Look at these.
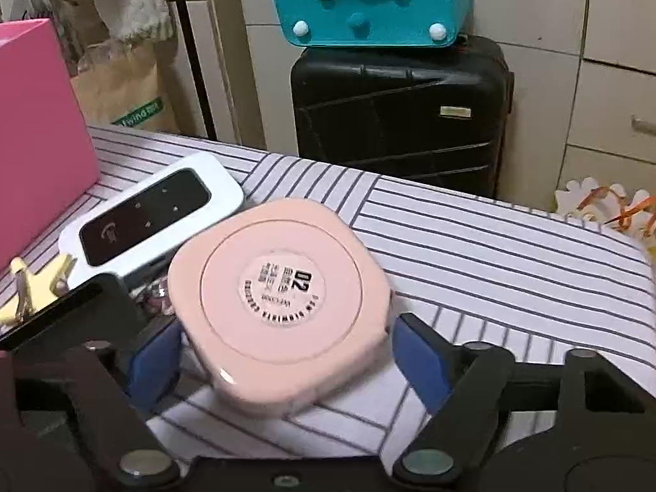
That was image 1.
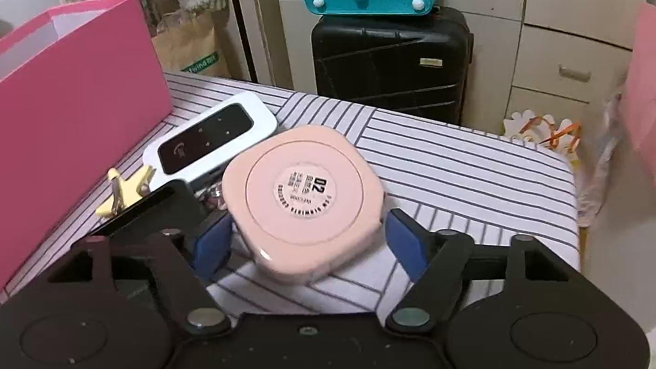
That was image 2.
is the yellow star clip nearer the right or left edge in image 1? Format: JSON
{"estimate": "left"}
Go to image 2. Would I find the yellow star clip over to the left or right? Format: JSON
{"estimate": "left"}
